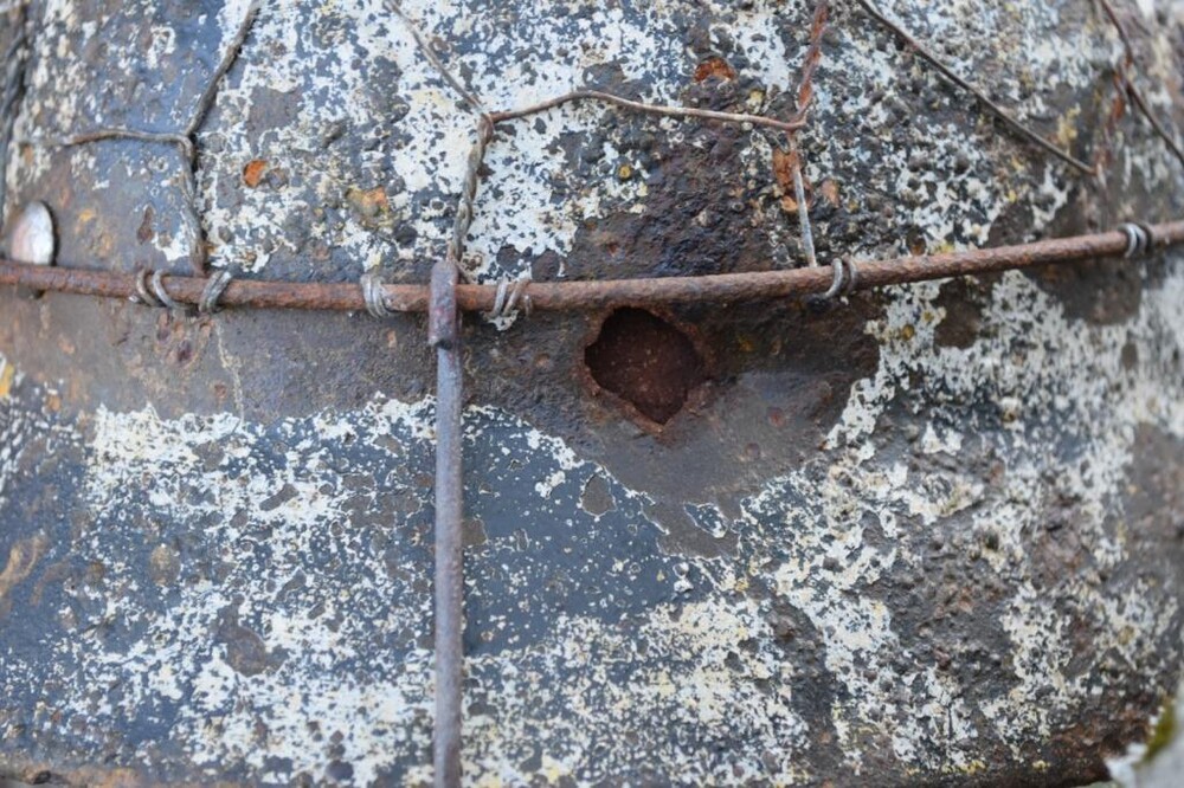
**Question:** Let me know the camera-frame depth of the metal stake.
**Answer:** roughly 87 cm

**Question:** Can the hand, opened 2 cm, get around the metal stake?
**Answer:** yes

